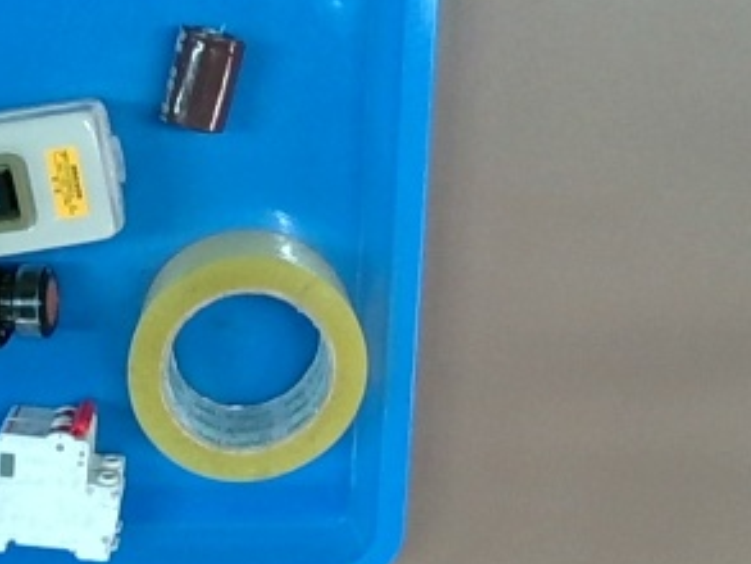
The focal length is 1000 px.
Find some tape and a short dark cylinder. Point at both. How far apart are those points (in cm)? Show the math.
Tape: pixel (244, 357), depth ≈ 50.7 cm
Short dark cylinder: pixel (208, 80), depth ≈ 43.5 cm
Offset in the image plane ≈ 12.4 cm
Depth offset = 50.7 - 43.5 = 7.2 cm
Distance = √(offset in the image plane² + depth offset²) = √(12.4² + 7.2²) = 14.3 cm
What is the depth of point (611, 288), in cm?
49.6
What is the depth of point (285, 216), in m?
0.481
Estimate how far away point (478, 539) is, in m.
0.546
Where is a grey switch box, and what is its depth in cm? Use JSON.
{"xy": [1, 183], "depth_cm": 41.9}
